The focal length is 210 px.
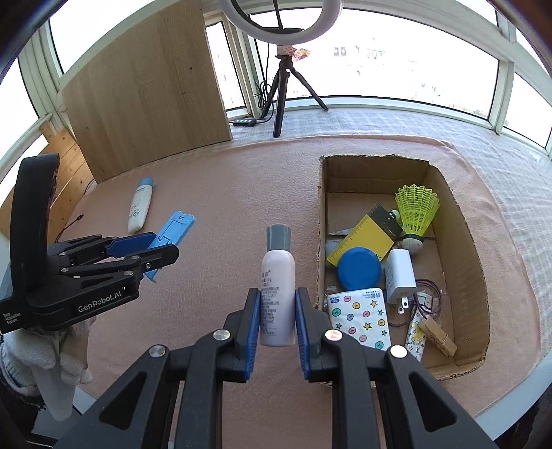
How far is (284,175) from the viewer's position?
0.351 m

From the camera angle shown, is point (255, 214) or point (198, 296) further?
point (255, 214)

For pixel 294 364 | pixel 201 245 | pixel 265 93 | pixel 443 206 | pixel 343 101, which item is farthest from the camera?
pixel 343 101

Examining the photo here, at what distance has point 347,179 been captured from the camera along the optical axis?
0.928ft

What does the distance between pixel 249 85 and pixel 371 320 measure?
0.557m

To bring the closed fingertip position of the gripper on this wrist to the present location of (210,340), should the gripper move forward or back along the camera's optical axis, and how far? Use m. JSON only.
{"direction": "back", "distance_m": 0.057}

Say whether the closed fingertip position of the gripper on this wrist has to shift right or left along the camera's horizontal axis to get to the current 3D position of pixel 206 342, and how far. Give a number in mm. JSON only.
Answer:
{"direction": "left", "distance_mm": 28}

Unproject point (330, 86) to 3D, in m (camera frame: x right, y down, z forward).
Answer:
(0.155, -0.442, 0.486)

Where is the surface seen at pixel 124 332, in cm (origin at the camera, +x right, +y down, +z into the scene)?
(-22.7, 13.8, 23.3)

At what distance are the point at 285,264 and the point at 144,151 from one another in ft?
1.940

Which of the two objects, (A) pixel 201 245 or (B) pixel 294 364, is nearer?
(B) pixel 294 364

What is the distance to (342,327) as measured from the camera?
170mm

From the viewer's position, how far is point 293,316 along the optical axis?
108 mm

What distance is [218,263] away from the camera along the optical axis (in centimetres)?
27.5

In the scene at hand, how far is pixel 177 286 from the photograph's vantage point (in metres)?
0.265

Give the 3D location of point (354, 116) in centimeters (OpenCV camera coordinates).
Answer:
(20.2, -32.0, 46.1)

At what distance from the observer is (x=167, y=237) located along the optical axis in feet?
0.643

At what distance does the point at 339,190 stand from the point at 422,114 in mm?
495

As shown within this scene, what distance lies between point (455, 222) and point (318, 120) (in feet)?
1.350

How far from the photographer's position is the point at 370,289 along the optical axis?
18.3 centimetres

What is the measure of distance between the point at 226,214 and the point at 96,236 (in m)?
0.198

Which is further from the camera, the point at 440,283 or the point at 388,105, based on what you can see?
the point at 388,105

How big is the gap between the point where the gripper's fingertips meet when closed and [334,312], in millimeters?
77

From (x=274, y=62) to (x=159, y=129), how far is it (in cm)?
34.6

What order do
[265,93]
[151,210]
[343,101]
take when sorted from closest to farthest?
1. [151,210]
2. [265,93]
3. [343,101]

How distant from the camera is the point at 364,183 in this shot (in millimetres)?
281

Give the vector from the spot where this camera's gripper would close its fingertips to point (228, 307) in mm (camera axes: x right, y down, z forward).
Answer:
(-58, 43, 108)
